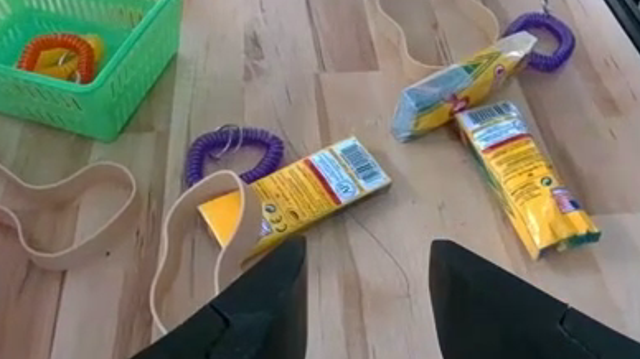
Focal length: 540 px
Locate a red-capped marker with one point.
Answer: not visible
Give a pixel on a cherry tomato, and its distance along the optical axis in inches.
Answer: cherry tomato not visible
Depth ordering question: point 576,74 in front of point 272,157 relative to the camera? (Y/N)
Answer: N
What distance separates the yellow crayon box @ 305,186 from the camera?
Answer: 10.9 inches
